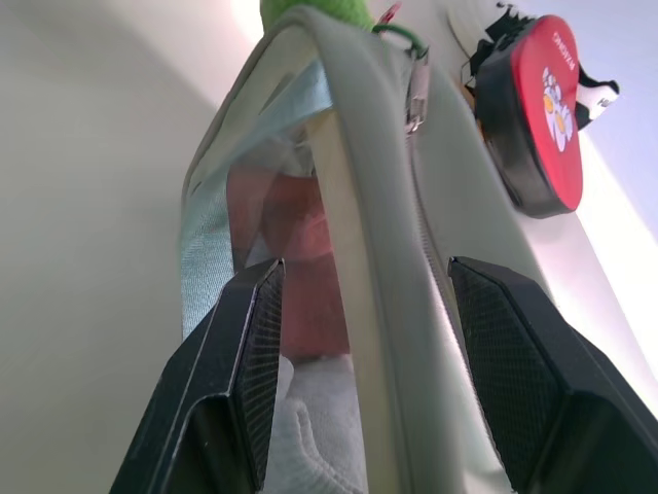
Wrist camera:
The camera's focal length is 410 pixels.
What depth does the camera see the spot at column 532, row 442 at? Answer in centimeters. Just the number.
6.4
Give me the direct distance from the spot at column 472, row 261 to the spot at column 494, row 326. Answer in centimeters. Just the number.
1.9
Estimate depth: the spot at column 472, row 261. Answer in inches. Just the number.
3.6
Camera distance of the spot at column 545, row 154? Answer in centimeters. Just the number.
39.1
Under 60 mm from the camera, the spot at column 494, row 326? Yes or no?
No
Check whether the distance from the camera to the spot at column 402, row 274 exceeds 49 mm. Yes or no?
Yes
